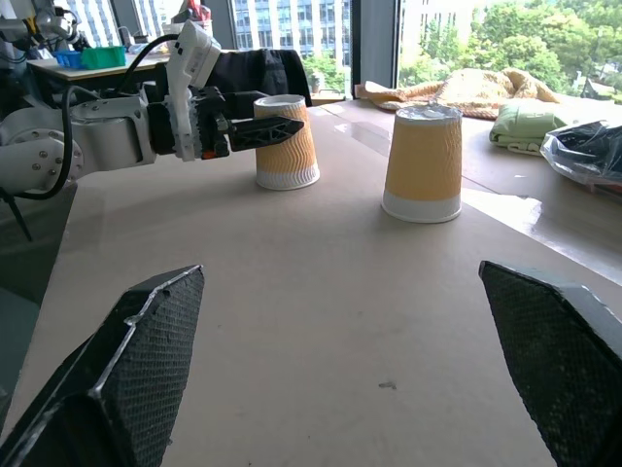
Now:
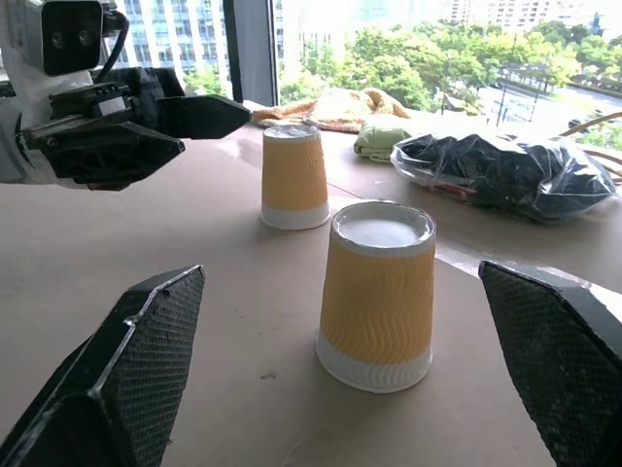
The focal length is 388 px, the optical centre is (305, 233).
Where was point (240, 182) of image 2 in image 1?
[358, 167]
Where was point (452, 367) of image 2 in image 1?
hidden
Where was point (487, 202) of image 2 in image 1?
out of view
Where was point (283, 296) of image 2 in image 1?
[409, 294]
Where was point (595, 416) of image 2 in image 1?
on the gripper
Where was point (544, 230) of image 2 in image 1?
out of view
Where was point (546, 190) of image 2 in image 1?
out of view
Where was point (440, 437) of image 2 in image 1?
out of view
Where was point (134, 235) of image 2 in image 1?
[254, 214]
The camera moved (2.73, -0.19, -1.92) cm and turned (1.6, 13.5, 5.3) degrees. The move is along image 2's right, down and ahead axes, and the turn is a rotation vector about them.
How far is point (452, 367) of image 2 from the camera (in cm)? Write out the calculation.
In image 1: hidden, so can't triangulate
Estimated depth ~ 22.0 cm
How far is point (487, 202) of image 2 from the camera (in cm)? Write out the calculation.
In image 1: out of view, so can't triangulate
Estimated depth ~ 39.3 cm
